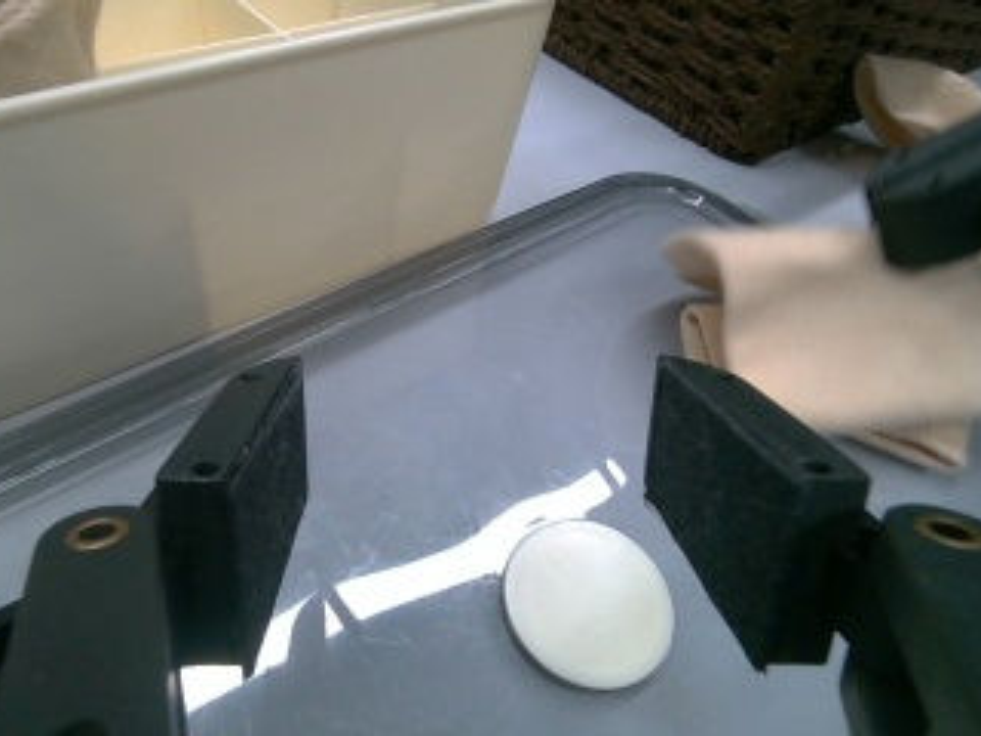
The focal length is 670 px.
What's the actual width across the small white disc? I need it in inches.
1.3 in.
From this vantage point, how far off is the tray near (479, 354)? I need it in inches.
7.3 in.
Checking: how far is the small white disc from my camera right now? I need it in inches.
5.4 in.
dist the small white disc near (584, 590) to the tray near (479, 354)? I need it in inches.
2.8 in.
